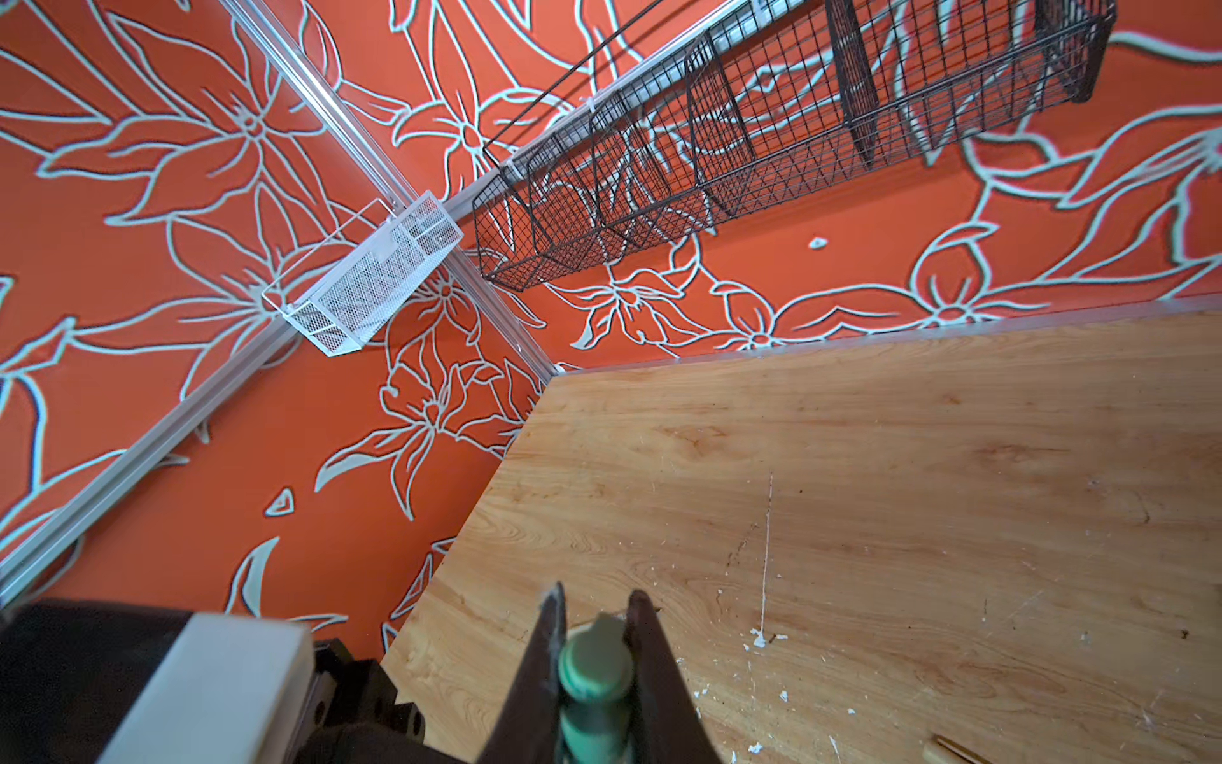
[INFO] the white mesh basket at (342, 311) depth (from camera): 584 millimeters.
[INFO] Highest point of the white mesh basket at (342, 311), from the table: 421 millimeters.
